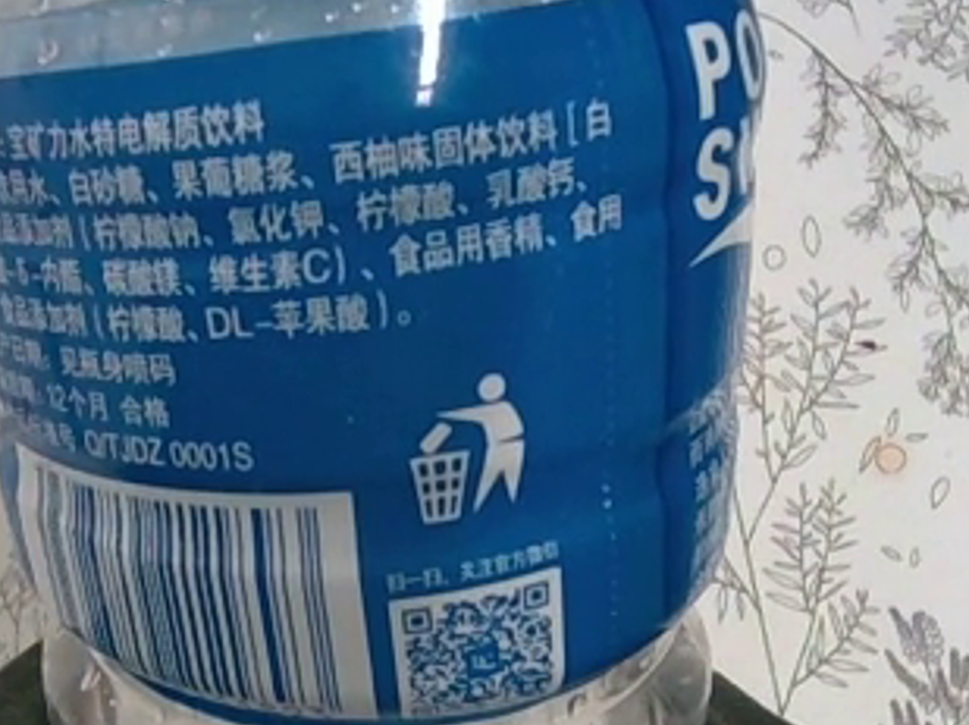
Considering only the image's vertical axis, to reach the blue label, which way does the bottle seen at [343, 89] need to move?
Down

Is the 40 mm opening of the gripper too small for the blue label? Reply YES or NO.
YES

